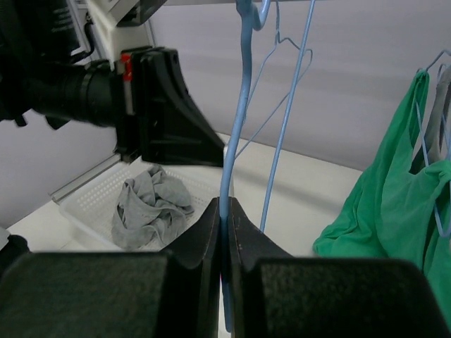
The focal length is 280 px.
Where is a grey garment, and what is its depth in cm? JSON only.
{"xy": [153, 207], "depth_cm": 65.6}
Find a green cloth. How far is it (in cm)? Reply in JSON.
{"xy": [385, 220], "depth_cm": 41.0}
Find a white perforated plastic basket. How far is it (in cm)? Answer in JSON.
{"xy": [88, 208], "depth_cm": 70.8}
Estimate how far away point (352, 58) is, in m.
0.70
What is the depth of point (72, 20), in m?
0.24
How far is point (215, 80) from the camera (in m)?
0.98
